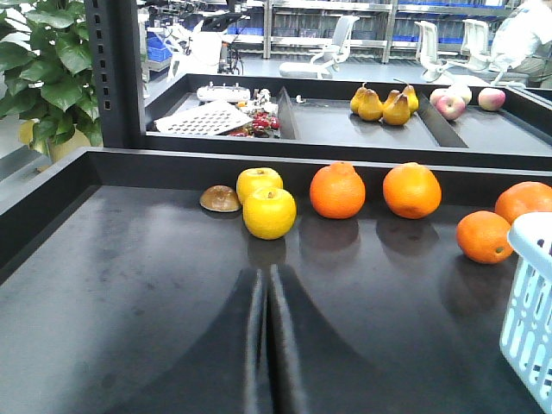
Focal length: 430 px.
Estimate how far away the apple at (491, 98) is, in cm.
140.7
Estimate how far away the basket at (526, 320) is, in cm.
42.8
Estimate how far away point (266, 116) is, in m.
1.18
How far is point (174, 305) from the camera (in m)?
0.52
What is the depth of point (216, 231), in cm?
68.4
